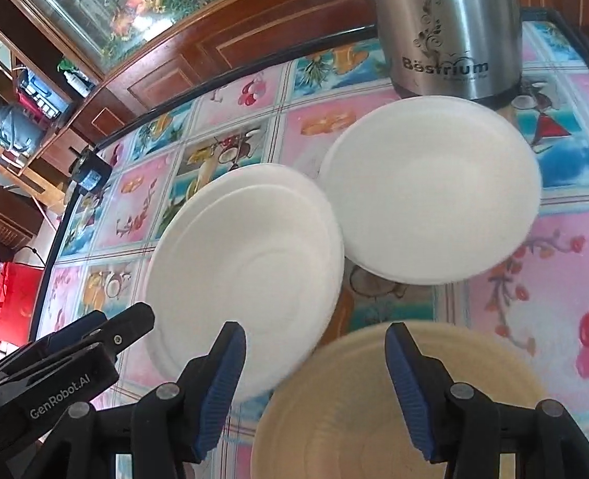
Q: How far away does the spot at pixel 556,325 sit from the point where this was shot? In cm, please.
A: 13.3
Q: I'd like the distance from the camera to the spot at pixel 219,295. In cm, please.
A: 24.0
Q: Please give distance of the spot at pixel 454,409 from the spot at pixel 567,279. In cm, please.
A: 14.3
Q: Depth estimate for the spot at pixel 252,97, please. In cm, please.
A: 35.8
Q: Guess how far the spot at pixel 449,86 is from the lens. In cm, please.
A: 19.8
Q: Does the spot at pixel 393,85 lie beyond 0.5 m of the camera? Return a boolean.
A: False
